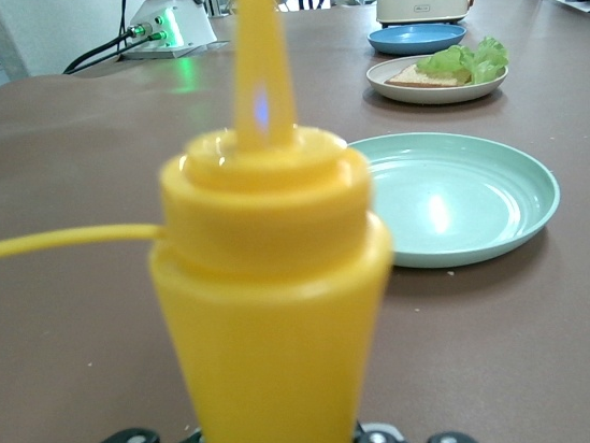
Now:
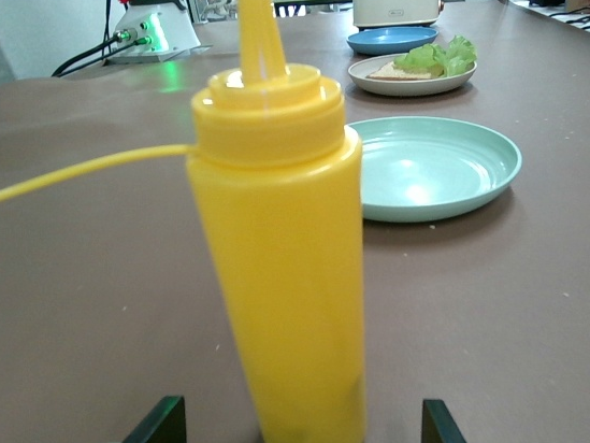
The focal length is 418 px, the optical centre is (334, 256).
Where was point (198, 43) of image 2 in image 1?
[214, 38]
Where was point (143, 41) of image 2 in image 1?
[157, 36]
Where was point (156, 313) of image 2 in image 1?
[125, 372]
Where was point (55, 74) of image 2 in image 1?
[67, 71]
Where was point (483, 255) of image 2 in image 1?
[510, 315]
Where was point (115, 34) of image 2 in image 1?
[129, 29]
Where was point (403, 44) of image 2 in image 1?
[428, 44]
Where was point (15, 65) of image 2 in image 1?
[28, 60]
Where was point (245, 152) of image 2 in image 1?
moved
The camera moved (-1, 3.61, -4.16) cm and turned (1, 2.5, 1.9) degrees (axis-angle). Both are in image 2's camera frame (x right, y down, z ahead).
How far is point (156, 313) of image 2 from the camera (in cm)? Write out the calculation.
In image 1: (125, 372)
Lens distortion: small
With the camera's turn undone = (125, 372) rotated by (-1, -2.5, -1.9) degrees = (105, 390)
Shift in y = 390 - 313 = 77 px
Pixels from centre = 390 - 256 = 134 px
Depth = (focal length · move down - pixels from centre · move ahead) / shift = (418 · 3.61 - 134 · (-4.16)) / 77 = (1508.98 - (-557.44)) / 77 = 2066.42 / 77 = 26.8 cm
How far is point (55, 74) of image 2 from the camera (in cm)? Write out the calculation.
In image 1: (67, 71)
Lens distortion: small
With the camera's turn undone = (67, 71) rotated by (-1, -2.5, -1.9) degrees = (37, 84)
Shift in x = 37 - 55 = -18 px
Pixels from centre = 37 - 334 = -297 px
Depth = (focal length · move right - pixels from centre · move ahead) / shift = (418 · (-1) - (-297) · (-4.16)) / (-18) = (-418 - 1235.52) / (-18) = -1653.52 / (-18) = 91.9 cm
